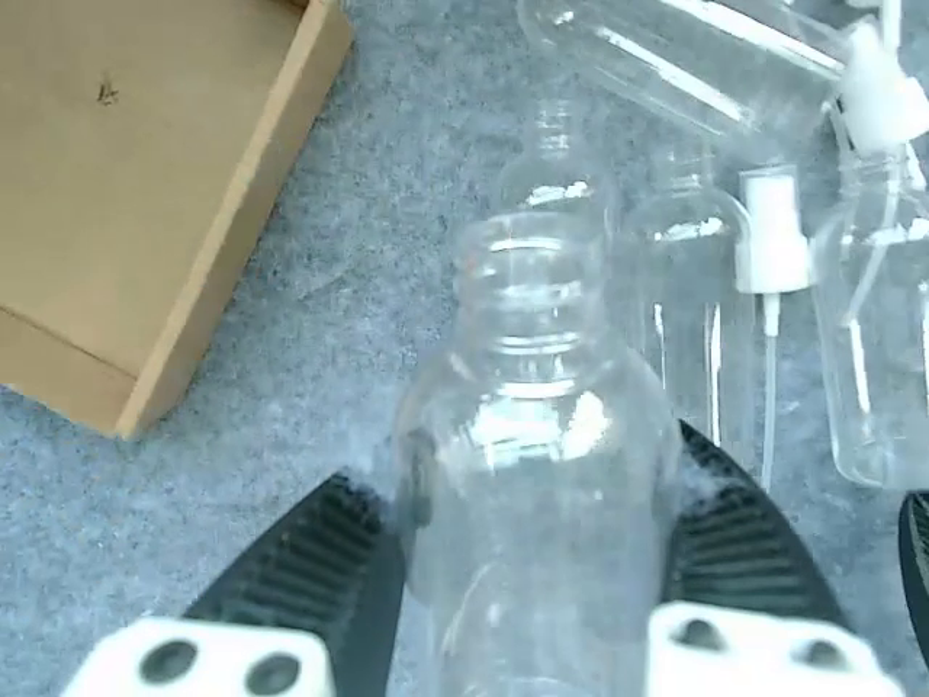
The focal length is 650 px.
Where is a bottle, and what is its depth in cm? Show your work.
Position in the image: (688, 228)
Opposite edges: (639, 309), (753, 301)
Size in the image = √((753 - 639)² + (309 - 301)²) = 114 px
Actual size ≈ 4.0 cm
Distance = focal length × actual size / size in the image = 650 × 4.0 / 114 = 22.8 cm
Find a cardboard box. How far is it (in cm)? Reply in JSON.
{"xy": [156, 119], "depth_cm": 22.7}
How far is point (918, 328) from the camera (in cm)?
23.4
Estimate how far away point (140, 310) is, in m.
0.242
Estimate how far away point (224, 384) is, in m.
0.250
